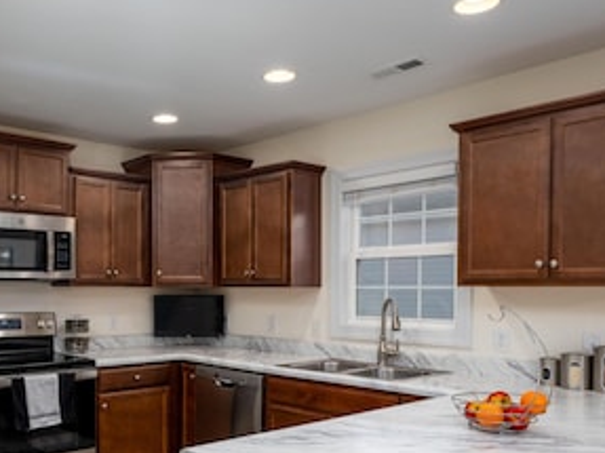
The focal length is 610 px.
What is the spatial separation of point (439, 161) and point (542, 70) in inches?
26.1

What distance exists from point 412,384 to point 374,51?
5.33 feet

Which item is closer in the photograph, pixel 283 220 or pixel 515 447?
pixel 515 447

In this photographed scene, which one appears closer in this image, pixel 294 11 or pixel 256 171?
pixel 294 11

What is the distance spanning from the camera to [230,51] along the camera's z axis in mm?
3001

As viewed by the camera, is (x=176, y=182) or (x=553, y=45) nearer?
(x=553, y=45)

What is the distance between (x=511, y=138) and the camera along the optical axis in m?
3.16

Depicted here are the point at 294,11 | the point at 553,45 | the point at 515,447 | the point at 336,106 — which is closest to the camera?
the point at 515,447

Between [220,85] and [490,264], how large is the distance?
170 centimetres

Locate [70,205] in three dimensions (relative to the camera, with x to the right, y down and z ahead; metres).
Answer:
(-1.58, -0.15, 3.96)

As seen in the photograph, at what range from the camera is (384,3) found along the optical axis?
262cm

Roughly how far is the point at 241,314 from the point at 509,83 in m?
2.42

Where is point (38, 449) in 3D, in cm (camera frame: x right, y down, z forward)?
(-155, 131, 323)

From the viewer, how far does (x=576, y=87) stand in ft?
10.9

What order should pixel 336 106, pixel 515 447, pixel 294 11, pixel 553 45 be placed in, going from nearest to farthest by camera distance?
1. pixel 515 447
2. pixel 294 11
3. pixel 553 45
4. pixel 336 106

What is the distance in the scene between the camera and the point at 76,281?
3964 mm

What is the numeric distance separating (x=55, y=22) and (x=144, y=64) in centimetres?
57

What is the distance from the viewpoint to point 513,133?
316 cm

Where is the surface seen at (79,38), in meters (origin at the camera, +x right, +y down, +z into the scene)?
(-1.02, -0.84, 2.73)

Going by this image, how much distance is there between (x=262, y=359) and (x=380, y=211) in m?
1.23

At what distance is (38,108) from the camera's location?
3.66 meters

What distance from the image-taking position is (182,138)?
4.61 meters

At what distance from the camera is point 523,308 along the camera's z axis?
11.1 ft
